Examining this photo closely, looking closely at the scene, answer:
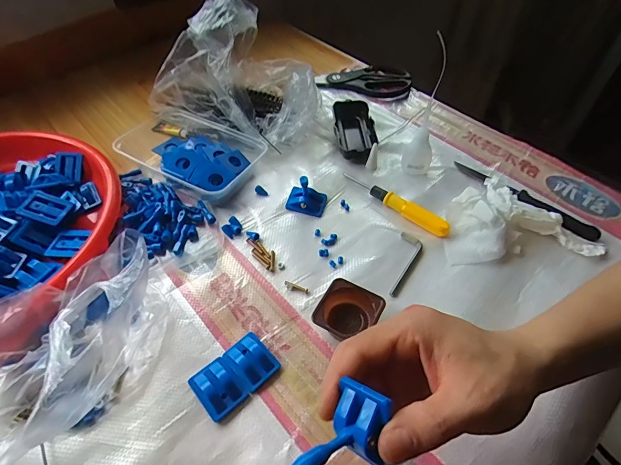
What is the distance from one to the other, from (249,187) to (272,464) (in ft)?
1.024

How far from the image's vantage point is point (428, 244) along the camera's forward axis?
42.4cm

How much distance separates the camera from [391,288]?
38.7 centimetres

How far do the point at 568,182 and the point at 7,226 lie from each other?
672 mm

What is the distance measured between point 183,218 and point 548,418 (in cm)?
39.4

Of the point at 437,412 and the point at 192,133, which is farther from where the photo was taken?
the point at 192,133

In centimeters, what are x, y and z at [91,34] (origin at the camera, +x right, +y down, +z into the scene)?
(-39.3, -35.5, 67.4)

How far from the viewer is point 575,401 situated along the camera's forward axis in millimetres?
298

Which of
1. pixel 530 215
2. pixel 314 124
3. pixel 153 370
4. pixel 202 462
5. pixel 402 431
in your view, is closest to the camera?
pixel 402 431

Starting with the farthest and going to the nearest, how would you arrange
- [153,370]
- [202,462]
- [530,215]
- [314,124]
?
[314,124] → [530,215] → [153,370] → [202,462]

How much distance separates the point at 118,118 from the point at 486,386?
1.970 ft

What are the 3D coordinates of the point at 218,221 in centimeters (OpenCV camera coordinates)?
(-10.9, -1.3, 44.5)

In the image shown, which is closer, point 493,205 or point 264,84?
point 493,205

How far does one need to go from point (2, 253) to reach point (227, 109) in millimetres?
300

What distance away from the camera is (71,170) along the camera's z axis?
18.83 inches

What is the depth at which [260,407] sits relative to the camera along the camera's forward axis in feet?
1.032

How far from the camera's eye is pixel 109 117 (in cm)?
58.2

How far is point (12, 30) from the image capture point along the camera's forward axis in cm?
61.7

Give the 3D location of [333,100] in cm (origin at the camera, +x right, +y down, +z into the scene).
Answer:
(3.7, -21.3, 60.7)

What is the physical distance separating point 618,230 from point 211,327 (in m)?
0.471

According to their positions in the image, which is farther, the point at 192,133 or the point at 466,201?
the point at 192,133

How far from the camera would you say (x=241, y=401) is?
31.5 centimetres

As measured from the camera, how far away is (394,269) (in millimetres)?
400
